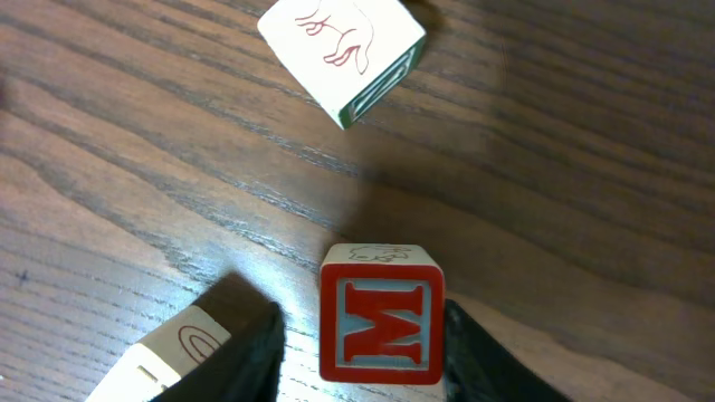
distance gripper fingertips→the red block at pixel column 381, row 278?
2.0 cm
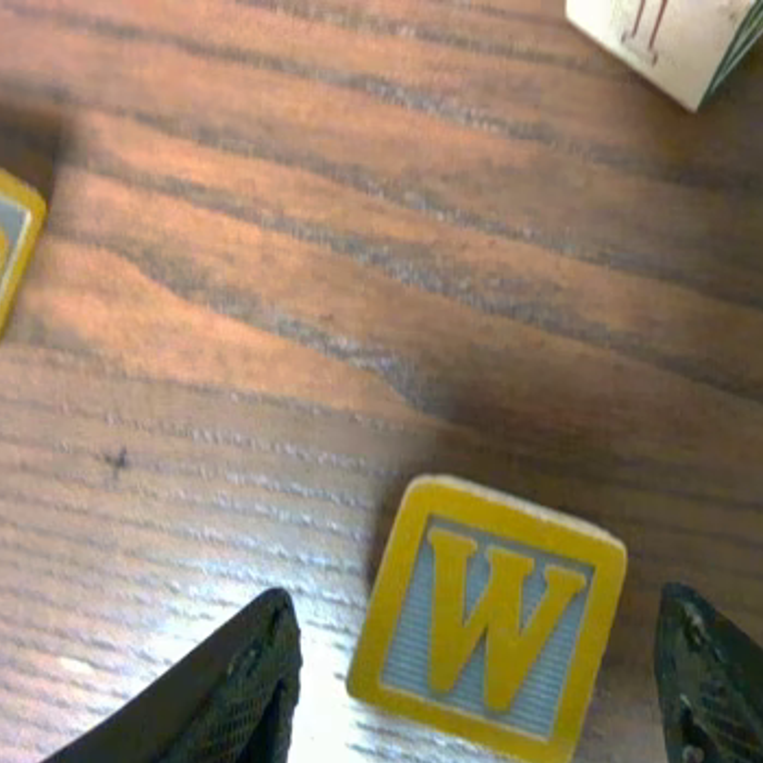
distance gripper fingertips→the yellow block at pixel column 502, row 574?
1.4 cm
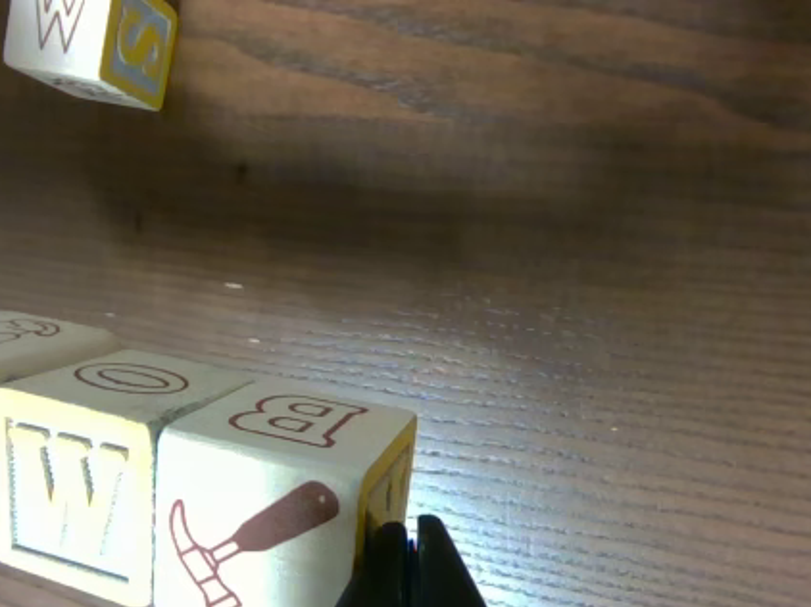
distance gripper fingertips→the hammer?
2.1 cm
